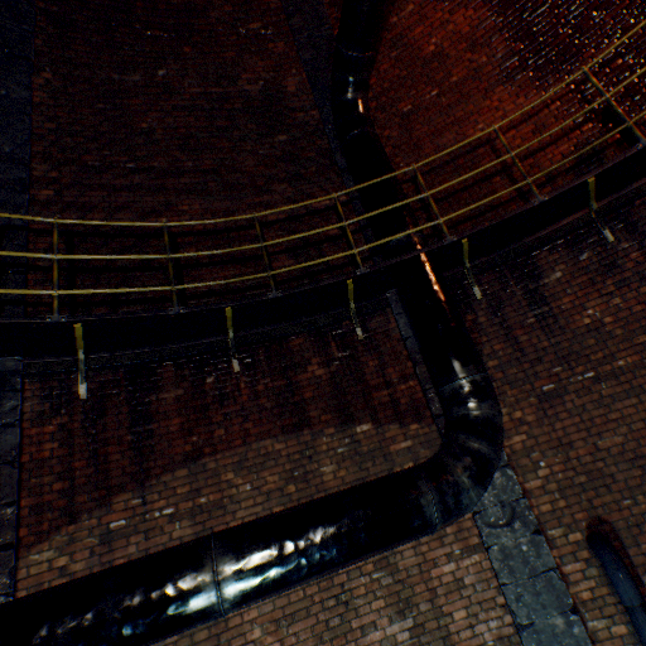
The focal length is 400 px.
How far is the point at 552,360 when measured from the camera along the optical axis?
17.6 feet

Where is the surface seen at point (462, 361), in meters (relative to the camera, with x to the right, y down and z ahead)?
(1.62, 0.43, 4.62)

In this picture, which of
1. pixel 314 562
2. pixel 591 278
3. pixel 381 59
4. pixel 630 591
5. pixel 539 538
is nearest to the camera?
pixel 314 562

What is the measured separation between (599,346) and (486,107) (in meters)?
4.03

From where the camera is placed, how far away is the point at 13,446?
177 inches

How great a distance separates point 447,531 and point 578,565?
1.48 m

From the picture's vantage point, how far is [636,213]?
5.13 meters

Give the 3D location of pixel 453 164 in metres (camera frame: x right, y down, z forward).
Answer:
(2.16, -2.61, 6.38)

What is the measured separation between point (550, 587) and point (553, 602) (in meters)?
0.14

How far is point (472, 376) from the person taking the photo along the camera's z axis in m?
4.54

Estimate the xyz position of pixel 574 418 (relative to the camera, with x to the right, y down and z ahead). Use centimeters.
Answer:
(323, 120, 510)

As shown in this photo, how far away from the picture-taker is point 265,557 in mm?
3535

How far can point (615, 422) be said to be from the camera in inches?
193

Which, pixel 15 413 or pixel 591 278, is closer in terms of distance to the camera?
pixel 15 413

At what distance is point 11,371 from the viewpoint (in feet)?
15.7

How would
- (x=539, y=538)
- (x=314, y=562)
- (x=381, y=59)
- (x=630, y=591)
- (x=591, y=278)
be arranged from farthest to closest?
(x=381, y=59)
(x=591, y=278)
(x=539, y=538)
(x=630, y=591)
(x=314, y=562)

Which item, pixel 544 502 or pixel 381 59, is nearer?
pixel 544 502

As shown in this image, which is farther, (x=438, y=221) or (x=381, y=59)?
(x=381, y=59)

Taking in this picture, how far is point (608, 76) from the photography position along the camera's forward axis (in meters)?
5.33

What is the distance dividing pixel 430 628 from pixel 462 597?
0.50 metres

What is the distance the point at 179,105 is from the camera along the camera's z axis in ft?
21.4

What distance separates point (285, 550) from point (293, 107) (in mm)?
6514

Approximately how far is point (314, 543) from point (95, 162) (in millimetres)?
5971
